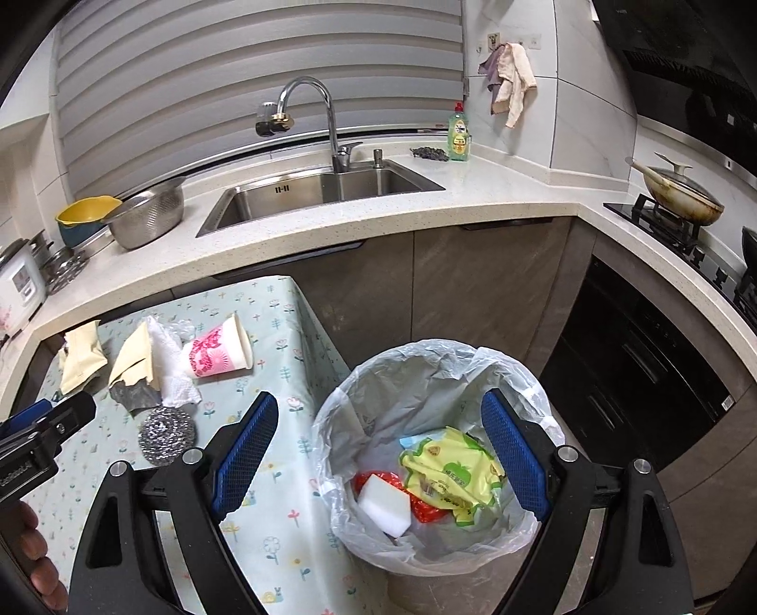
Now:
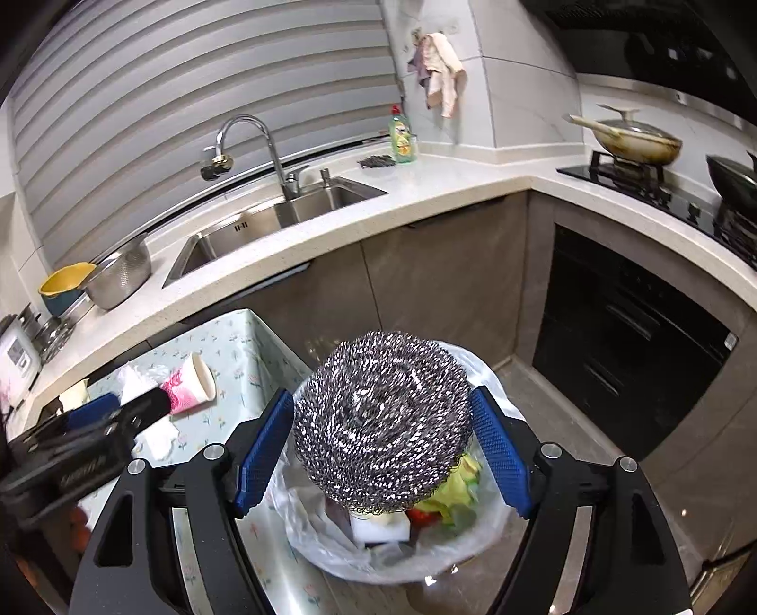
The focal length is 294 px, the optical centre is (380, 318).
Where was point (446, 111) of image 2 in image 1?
[510, 121]
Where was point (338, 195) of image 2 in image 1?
[388, 178]
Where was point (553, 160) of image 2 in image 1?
[599, 192]
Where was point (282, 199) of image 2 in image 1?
[329, 170]
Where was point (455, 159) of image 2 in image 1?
[507, 168]
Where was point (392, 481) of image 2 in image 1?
moved
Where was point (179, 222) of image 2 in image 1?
[219, 172]
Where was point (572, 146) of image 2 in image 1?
[618, 182]
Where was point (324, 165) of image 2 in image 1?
[378, 146]
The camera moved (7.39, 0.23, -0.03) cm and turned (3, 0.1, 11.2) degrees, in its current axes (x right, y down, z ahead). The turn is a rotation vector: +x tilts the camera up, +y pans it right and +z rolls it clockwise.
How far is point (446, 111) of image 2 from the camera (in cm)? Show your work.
In image 1: (510, 121)
Lens distortion: too large to triangulate
Depth ≈ 71.9 cm
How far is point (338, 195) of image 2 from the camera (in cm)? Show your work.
In image 1: (388, 178)
Lens distortion: too large to triangulate
Depth ≈ 89.1 cm
